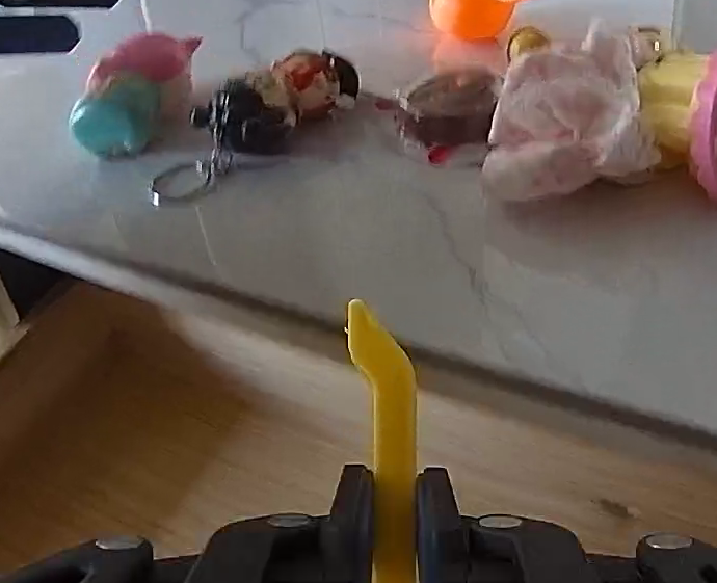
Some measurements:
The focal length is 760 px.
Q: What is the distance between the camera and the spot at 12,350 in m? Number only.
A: 0.404
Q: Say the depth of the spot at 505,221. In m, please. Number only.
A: 0.295
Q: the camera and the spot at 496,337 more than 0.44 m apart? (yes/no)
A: no
